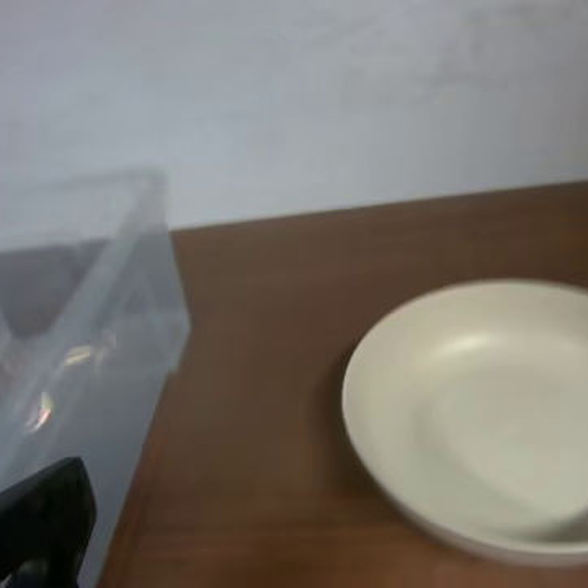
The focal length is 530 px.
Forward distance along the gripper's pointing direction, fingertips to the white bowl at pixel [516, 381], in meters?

0.238 m along the approach axis.

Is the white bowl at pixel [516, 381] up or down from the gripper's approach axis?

Shift down.

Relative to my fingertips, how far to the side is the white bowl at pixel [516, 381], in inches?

Probably 4.6 in to the right.

